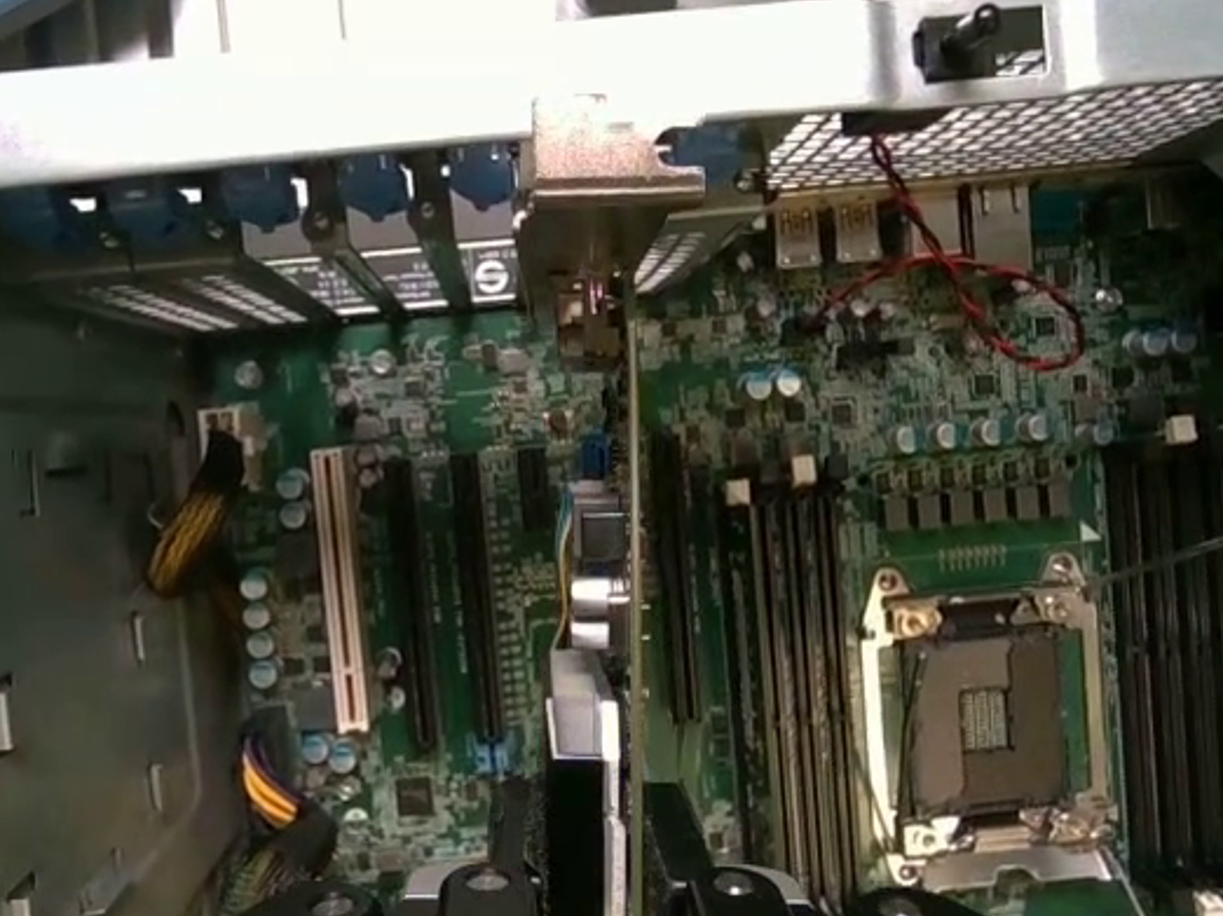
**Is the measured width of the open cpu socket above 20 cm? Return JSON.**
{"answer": false}

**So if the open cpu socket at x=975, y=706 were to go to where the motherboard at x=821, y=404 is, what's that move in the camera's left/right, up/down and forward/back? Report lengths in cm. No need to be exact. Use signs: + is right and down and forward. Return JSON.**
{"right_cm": -5, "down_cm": -10, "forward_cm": 0}

